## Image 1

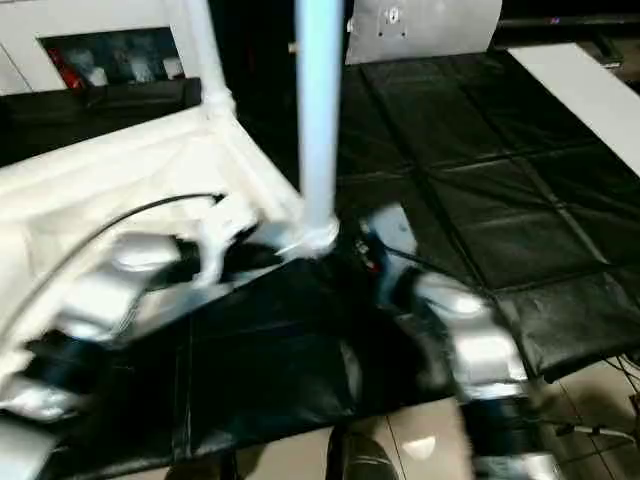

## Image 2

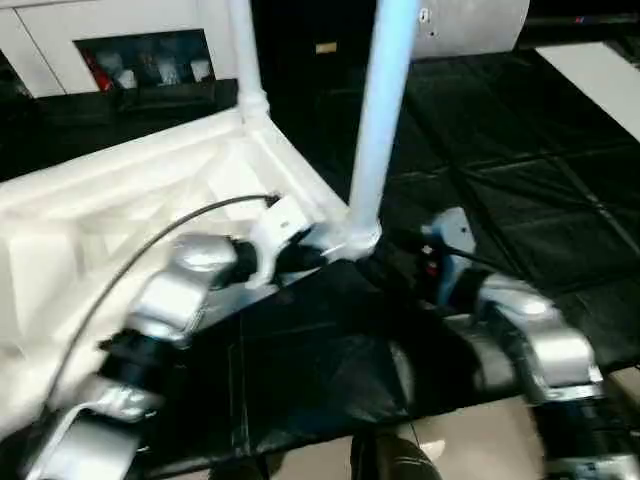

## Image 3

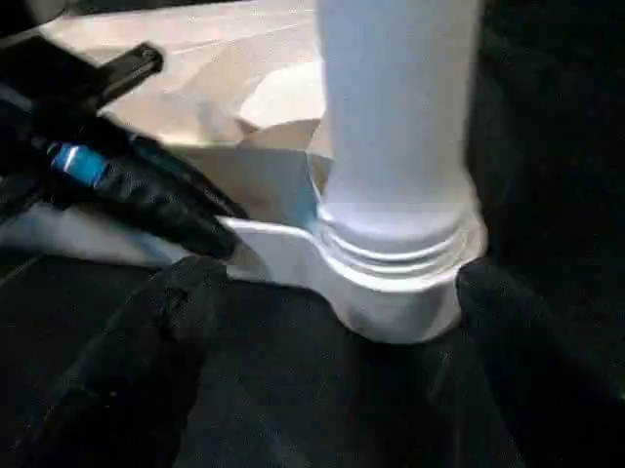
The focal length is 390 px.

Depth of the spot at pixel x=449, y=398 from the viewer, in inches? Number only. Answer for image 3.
6.4
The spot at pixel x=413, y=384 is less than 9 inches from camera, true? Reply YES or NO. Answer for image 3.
YES
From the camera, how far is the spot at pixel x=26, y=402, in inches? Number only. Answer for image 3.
7.3
